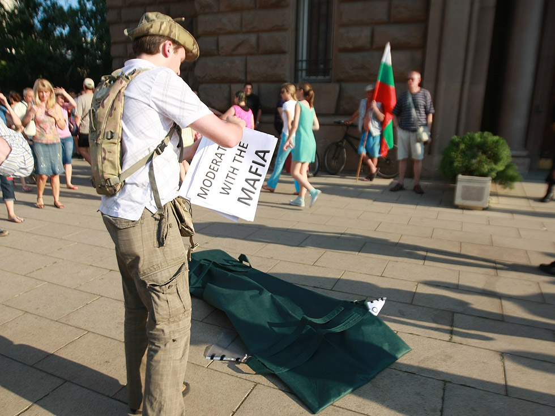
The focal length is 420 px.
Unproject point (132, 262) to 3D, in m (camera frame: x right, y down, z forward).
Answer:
(-0.64, 0.24, 1.85)

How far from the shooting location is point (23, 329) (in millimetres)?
3035

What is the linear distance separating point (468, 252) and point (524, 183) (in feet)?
15.7

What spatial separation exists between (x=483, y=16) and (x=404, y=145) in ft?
10.5

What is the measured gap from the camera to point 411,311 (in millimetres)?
3303

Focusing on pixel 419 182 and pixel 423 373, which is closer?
pixel 423 373

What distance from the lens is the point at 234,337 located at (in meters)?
2.94

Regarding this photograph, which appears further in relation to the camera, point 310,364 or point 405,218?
point 405,218

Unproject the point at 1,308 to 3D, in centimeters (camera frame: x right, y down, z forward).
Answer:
(-217, 79, 334)

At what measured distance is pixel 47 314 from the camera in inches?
128

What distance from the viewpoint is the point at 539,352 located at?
9.16 ft

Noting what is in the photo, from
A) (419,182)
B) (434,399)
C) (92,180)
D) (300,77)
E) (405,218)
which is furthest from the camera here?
(300,77)

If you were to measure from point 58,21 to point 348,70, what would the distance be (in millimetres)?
16900

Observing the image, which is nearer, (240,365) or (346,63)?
(240,365)

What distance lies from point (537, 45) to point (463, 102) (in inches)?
78.2

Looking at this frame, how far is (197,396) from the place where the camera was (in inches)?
93.0

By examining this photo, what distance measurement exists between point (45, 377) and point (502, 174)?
22.1 ft

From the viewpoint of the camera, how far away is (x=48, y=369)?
8.47ft

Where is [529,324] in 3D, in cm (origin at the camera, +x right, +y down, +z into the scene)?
(188, 87, 315)

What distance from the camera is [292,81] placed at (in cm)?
1009

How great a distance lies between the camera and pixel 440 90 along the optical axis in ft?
27.8

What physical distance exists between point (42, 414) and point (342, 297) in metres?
2.21

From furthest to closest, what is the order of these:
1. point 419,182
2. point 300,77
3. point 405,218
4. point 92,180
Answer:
point 300,77 → point 419,182 → point 405,218 → point 92,180
